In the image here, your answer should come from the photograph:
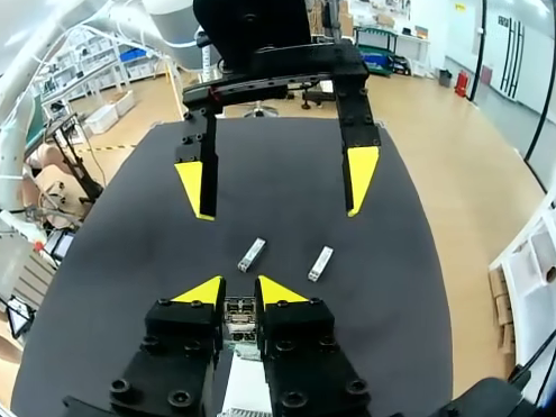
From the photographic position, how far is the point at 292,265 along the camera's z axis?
0.335 metres

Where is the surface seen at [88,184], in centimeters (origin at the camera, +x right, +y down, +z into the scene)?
(-139.7, -15.5, 134.3)

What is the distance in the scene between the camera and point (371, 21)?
2.844 m

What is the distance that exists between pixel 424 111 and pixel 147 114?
130.96 inches

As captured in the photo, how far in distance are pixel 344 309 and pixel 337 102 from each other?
256mm

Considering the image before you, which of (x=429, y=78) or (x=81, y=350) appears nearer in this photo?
(x=81, y=350)

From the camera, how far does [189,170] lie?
0.142 meters

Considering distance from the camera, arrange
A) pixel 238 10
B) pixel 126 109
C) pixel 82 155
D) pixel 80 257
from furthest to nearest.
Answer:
pixel 126 109 > pixel 82 155 > pixel 80 257 > pixel 238 10

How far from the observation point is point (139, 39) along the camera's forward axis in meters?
0.288

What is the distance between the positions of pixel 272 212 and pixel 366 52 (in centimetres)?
369.7

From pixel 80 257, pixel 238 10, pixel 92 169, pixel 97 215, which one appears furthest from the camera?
pixel 92 169

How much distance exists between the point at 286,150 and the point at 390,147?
256mm

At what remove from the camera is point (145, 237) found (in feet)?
1.191

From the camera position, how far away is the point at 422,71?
3182 mm

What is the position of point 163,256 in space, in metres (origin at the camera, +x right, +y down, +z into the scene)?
(-0.179, 0.080, 0.340)

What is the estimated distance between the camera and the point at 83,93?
3.611 m

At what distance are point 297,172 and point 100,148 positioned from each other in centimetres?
254.7

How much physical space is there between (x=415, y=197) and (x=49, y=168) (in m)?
3.386

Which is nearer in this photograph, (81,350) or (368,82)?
(81,350)

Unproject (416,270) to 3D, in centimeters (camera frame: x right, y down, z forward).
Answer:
(21.7, 9.8, 31.6)

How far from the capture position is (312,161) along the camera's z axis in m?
0.485

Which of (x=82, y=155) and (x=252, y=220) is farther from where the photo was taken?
(x=82, y=155)

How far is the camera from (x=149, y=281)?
12.19 inches
